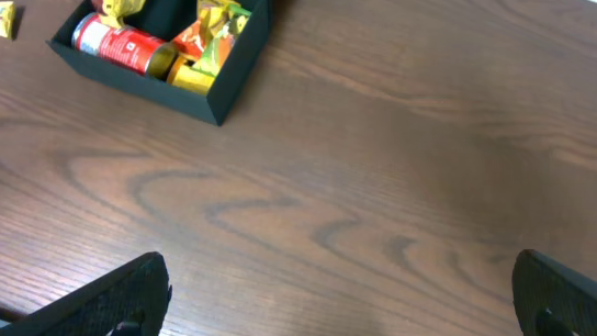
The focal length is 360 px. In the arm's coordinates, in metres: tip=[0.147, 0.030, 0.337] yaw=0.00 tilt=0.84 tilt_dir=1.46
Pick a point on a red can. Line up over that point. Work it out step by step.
Red can: at (126, 46)
Where the gripper would land: (298, 294)
Gap right in the picture ≈ -0.219 m
Gap up in the picture ≈ 0.269 m
Picture right, in the arm's axes = (cos(yaw), sin(yaw)) = (cos(0.00), sin(0.00)) = (1.000, 0.000)
Picture up, in the arm's axes = (-sin(yaw), cos(yaw)) = (0.000, 1.000)
Move = gap right * picture right + gap up * picture up = -0.219 * (1.000, 0.000) + 0.269 * (0.000, 1.000) = (-0.219, 0.269) m
Goal = tip + move = (0.147, 0.030) + (-0.219, 0.269) = (-0.072, 0.299) m
Length of the move = sqrt((-0.219)^2 + 0.269^2) = 0.347 m
Lined up already (within 0.02 m)? 0.347 >= 0.02, so no
